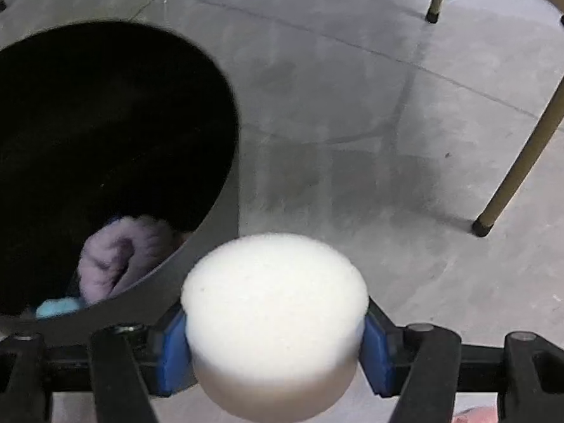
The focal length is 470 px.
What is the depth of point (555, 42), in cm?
77.3
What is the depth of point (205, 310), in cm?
11.7
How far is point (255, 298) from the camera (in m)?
0.12
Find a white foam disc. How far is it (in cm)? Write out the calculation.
Position in the image: (275, 321)
Edges: (187, 343), (366, 313)
Size in pixels = sqrt((366 - 187)^2 + (343 - 313)^2) = 181 px
Real size ≈ 4.6 cm
Distance = focal length * real size / size in pixels = 470 * 4.6 / 181 = 11.9 cm
